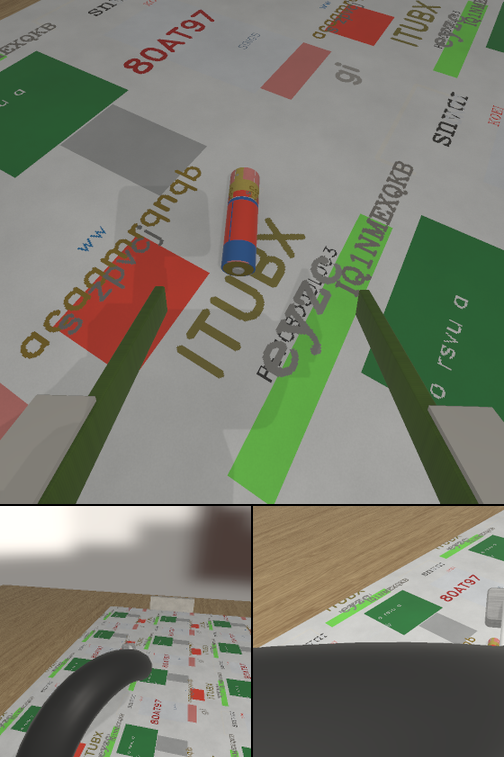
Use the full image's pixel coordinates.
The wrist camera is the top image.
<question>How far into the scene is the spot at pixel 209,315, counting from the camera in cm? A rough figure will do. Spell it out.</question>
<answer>Seventeen centimetres</answer>
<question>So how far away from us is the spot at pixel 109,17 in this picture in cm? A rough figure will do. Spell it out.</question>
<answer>Thirty-one centimetres</answer>
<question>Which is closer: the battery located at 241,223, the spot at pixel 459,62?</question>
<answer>The battery located at 241,223</answer>
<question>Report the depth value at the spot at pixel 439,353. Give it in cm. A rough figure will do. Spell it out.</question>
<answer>Sixteen centimetres</answer>
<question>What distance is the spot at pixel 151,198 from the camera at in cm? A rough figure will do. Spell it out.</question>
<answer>Twenty centimetres</answer>
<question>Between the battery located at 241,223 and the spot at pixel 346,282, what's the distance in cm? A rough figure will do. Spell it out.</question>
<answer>Seven centimetres</answer>
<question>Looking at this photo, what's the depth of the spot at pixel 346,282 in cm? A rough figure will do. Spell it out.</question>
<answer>Eighteen centimetres</answer>
